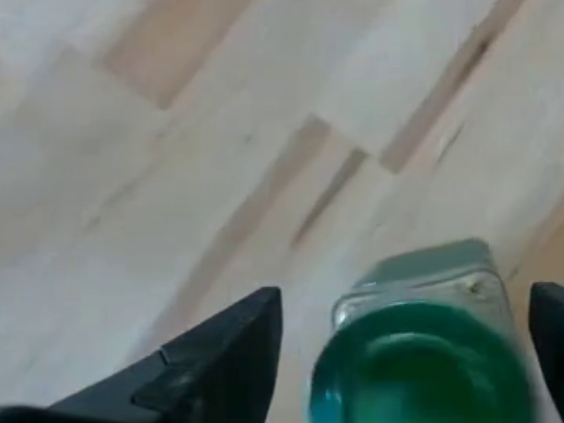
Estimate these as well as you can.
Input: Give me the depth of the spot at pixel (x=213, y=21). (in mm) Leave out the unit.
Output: 203
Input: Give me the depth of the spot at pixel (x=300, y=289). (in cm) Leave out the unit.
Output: 19.9
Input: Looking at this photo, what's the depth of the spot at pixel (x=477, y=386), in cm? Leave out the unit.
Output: 9.0
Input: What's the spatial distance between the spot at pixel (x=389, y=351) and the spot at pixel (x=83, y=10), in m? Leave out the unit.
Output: 0.176
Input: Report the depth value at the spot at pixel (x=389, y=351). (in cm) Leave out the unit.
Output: 9.3
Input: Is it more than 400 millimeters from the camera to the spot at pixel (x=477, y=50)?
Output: nope
